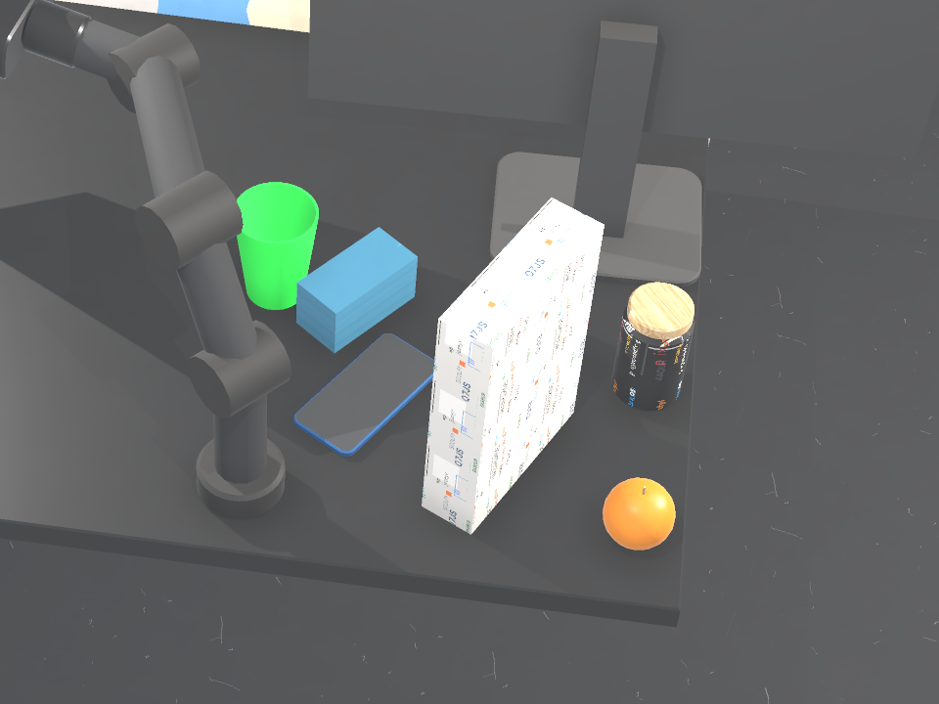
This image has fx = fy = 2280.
Prompt: Depth of the spot at (396, 298) from the viewer? Measure in feet. Leave out the unit.
Response: 7.5

Prompt: If you stretched a string from the jar at (653, 346) straight to the box at (509, 364), how long would it be? Measure in feet. Leave out the unit.
Response: 0.7

Prompt: Find the distance between the jar at (653, 346) and the camera. Measure in feet. Leave out the unit.
Response: 7.1

Prompt: how far between the phone at (366, 395) and the cup at (276, 242)
Measure in feet. Leave out the unit.
Response: 0.6

Prompt: How much distance separates the camera from the phone at (366, 395)? Measure in feet. Leave out the unit.
Response: 7.3

